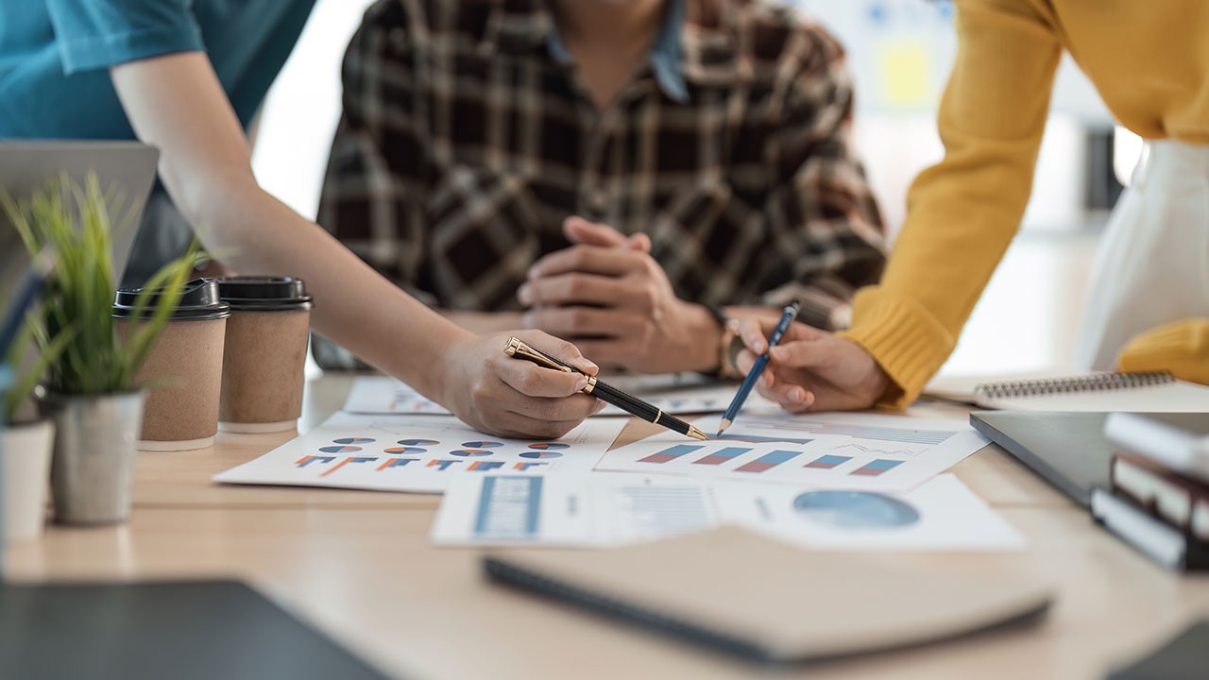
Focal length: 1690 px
Q1. Relative to the closed notebook at (771, 594), how far back does the paper document at (712, 507) sit? Report lengths in m. A rough figure will do.
A1. 0.16

Q2. What's the depth of the second coffee cup at (180, 366) in this frame? Report lengths in m. A rough figure will do.
A2. 0.98

Q3. Find the distance between the spot at pixel (8, 123) and the camera. Report lengths in m. A rough figure will do.
A3. 1.26

